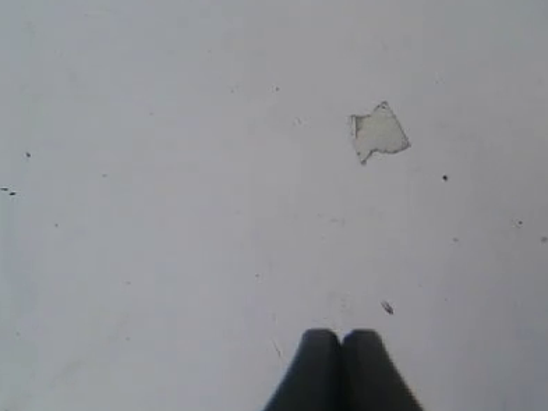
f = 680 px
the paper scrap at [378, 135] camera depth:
26 cm
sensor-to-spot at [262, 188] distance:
25 cm
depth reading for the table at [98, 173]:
26 cm
